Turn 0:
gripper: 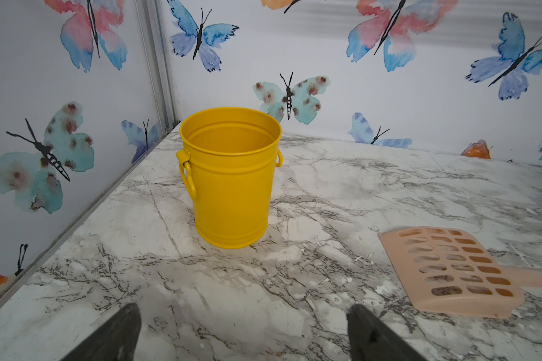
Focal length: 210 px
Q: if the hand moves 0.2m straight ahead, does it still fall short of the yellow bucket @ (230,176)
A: nope
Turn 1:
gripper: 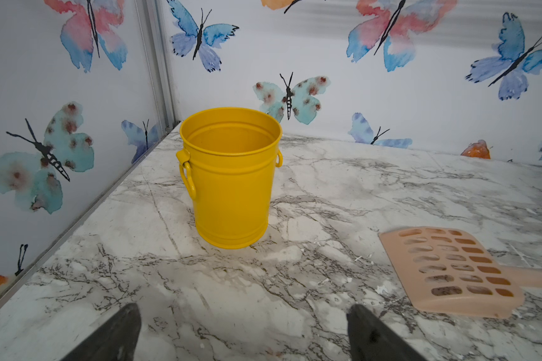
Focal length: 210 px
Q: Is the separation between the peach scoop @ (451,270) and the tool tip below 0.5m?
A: yep
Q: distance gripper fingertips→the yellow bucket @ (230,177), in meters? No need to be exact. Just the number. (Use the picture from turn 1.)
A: 0.11
